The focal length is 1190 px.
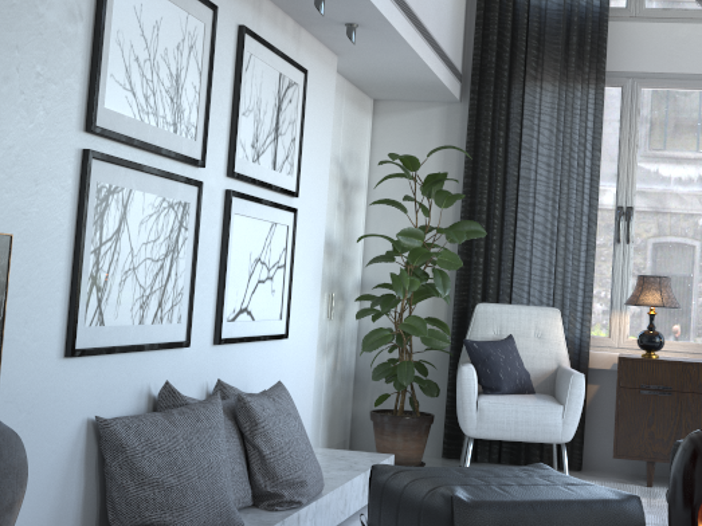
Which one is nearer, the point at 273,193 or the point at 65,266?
the point at 65,266

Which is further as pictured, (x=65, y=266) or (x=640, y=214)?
(x=640, y=214)

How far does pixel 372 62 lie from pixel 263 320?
151cm

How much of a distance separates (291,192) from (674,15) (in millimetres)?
2587

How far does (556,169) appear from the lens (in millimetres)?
6080

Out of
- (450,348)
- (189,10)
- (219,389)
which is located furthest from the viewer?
(450,348)

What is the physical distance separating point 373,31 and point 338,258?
5.04ft

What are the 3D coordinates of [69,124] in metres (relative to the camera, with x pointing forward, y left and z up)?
(2.96, 0.69, 0.34)

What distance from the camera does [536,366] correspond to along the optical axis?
5926 millimetres

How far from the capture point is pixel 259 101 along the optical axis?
428 cm

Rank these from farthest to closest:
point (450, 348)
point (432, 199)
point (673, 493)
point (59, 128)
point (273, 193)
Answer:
point (450, 348) → point (432, 199) → point (273, 193) → point (59, 128) → point (673, 493)

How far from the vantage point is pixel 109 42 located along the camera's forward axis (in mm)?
3100

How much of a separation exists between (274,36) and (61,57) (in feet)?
5.38

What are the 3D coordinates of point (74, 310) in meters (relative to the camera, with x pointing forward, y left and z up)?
(3.03, 0.68, -0.12)

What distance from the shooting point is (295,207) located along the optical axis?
486 centimetres

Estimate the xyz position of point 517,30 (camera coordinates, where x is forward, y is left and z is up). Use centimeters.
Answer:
(622, -88, 124)

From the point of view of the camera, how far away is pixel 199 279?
3.88 meters

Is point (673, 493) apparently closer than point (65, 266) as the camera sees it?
Yes

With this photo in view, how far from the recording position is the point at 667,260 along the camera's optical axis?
20.0 feet

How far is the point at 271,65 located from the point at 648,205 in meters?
2.58

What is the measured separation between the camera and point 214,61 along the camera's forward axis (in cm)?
387

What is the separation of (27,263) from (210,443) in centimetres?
85

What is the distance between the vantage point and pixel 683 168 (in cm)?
609
